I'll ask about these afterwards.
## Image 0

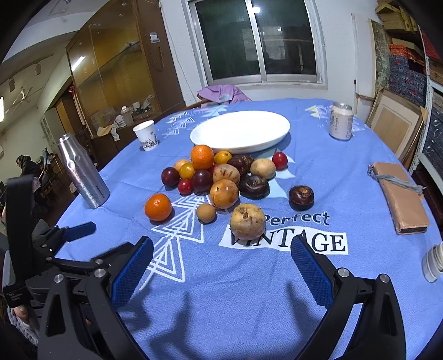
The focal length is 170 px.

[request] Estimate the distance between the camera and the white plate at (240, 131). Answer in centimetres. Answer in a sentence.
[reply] It's 45.5 cm away.
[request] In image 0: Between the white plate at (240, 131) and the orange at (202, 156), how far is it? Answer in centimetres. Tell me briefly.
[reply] About 21.5 cm, straight-line.
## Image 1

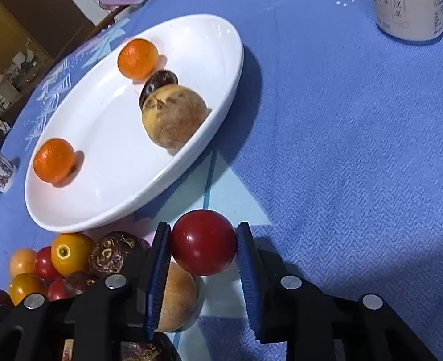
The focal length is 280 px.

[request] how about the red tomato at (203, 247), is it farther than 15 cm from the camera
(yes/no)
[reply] no
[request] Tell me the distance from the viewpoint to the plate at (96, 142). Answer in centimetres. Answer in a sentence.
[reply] I'd estimate 26.1 cm.
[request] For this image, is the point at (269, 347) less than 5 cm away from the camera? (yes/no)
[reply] no
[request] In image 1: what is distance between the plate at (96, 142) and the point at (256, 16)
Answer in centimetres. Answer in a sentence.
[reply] I get 22.0 cm.
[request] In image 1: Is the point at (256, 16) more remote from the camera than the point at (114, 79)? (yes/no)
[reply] no
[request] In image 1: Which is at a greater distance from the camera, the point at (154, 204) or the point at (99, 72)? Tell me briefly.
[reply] The point at (99, 72), I'd say.
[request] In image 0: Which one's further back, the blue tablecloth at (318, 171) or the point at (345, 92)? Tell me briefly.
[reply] Looks like the point at (345, 92).
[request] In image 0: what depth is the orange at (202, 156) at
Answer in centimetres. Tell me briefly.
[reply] Roughly 28.8 cm from the viewpoint.
